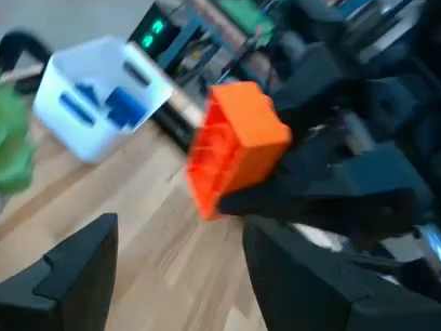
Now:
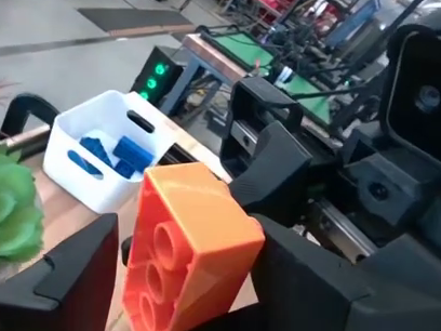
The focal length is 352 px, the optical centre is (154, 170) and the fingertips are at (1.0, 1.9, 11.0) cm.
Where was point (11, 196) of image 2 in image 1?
[4, 126]
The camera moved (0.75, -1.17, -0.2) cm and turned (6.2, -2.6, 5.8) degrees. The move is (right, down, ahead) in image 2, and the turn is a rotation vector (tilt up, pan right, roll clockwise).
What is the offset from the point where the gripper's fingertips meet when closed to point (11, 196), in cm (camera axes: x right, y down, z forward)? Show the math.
Same point in image 1: (4, 126)
Lens distortion: small
Without the rotation = (4, 126) rotated by (-6.2, 2.6, -5.8) degrees = (22, 179)
Shift in y = 179 - 196 = -17 px
Pixels from centre = 179 - 170 = 9 px
Depth = (focal length × move down - pixels from centre × move ahead) / shift = (352 × (-1.17) - 9 × (-0.2)) / (-17) = (-411.84 - (-1.8)) / (-17) = -410.04 / (-17) = 24.1 cm
Right of the camera = (x - centre x) × depth / focal length = (11 - 154) × 24.1 / 352 = -9.8 cm
Down from the camera = (y - centre y) × depth / focal length = (196 - 170) × 24.1 / 352 = 1.8 cm
From the fingertips = (right, down, depth) - fingertips = (-9.8, 1.8, 24.1) - (1.0, 1.9, 11.0) = (-10.8, -0.1, 13.1) cm
Between the fingers? no
